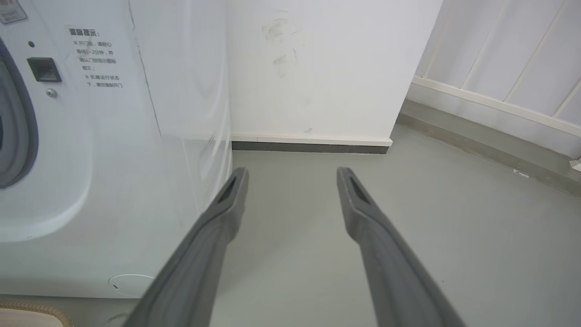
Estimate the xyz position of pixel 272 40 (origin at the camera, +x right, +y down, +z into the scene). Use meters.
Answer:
(-0.055, -0.399, 0.734)

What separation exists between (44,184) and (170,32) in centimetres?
25.8

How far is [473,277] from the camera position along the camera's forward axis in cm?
57.1

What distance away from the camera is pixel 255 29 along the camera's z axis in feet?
2.345

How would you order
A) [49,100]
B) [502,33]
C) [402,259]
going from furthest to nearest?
[502,33] → [49,100] → [402,259]

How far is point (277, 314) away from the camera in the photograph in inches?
18.90

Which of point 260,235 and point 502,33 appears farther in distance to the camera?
point 502,33

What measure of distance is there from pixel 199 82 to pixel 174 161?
6.63 inches

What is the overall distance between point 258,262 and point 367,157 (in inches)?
25.84

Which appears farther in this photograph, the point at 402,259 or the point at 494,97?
the point at 494,97

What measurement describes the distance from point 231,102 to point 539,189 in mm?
1314

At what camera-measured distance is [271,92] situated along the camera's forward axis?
83.8cm

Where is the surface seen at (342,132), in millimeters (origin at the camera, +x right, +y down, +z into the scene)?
(225, -123, 948)

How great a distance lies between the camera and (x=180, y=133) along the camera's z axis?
29.2cm

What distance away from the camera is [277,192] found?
782 mm

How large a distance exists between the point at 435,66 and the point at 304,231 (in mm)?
1277

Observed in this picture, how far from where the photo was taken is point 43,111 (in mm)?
223

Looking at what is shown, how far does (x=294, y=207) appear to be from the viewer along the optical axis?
73.1 centimetres

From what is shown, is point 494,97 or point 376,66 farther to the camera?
point 494,97

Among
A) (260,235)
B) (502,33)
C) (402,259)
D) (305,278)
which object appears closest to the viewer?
(402,259)

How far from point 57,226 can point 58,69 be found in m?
0.234

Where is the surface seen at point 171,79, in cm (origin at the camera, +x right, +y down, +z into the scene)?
(-13.4, -9.3, 25.4)

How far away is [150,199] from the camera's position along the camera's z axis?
280 millimetres
